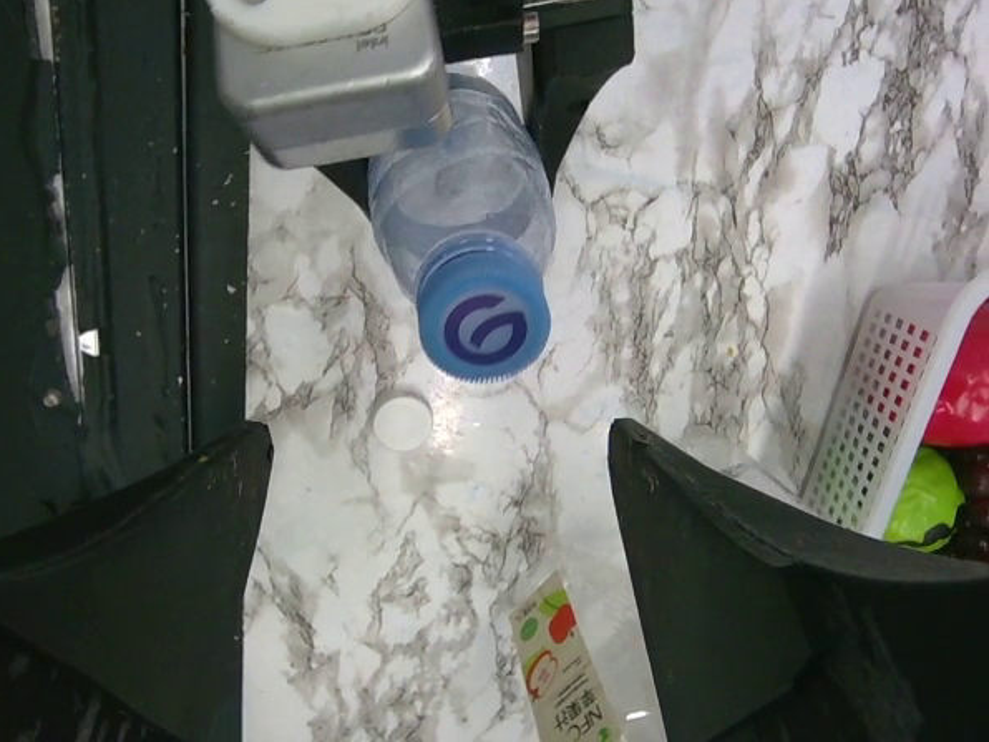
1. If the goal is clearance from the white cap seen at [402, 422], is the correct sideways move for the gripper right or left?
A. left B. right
B
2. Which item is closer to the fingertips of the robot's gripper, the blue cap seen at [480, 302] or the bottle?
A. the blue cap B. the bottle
A
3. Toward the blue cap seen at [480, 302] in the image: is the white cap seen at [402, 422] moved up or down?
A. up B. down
A
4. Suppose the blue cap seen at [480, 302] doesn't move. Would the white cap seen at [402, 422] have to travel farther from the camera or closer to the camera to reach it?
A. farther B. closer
B
